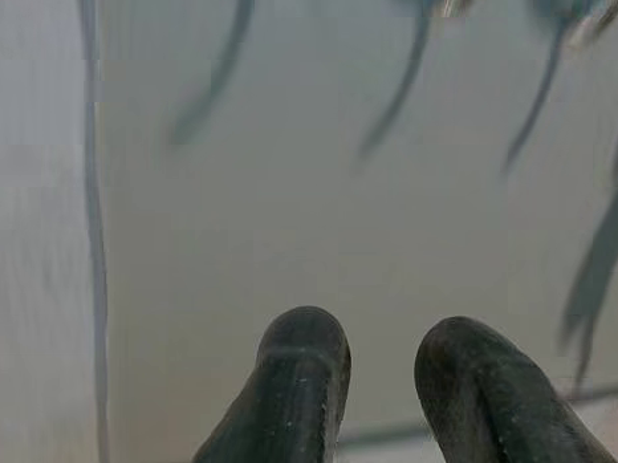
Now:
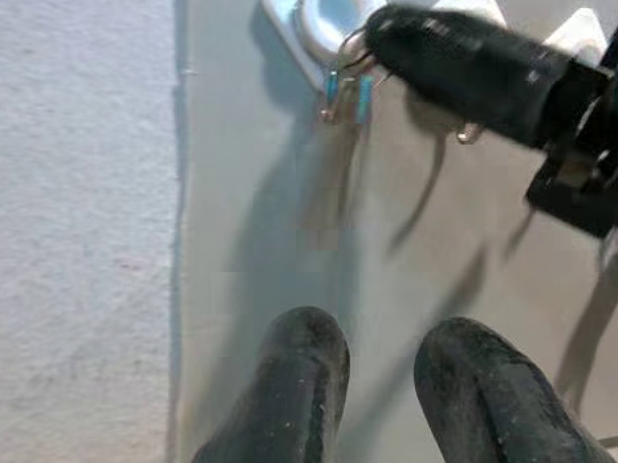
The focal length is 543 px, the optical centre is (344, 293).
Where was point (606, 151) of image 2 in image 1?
moved
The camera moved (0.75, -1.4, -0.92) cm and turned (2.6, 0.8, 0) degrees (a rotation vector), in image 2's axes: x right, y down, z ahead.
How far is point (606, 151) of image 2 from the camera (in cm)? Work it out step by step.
Same point in image 1: it moved, so can't triangulate
Estimated depth ≈ 14.1 cm
